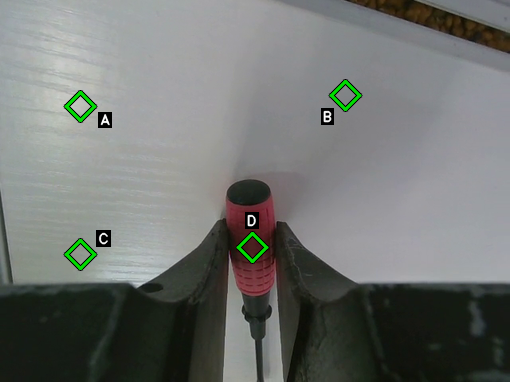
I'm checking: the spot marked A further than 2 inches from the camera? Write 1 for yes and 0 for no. 1
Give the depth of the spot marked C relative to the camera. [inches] 5.8
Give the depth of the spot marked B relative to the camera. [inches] 5.2
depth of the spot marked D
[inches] 5.2
